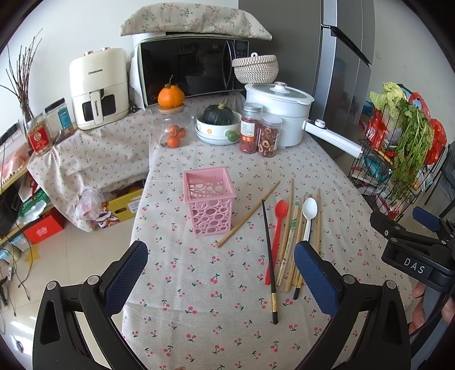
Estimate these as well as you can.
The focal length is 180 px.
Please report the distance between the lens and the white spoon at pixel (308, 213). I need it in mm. 342 millimeters
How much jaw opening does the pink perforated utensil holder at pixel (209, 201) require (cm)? 7 centimeters
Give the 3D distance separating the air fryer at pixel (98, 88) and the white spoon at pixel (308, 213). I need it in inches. 29 inches
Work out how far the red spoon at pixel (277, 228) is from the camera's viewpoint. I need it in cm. 33 centimeters
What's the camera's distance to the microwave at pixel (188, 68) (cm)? 51 centimeters
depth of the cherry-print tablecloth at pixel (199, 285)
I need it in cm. 25 centimeters
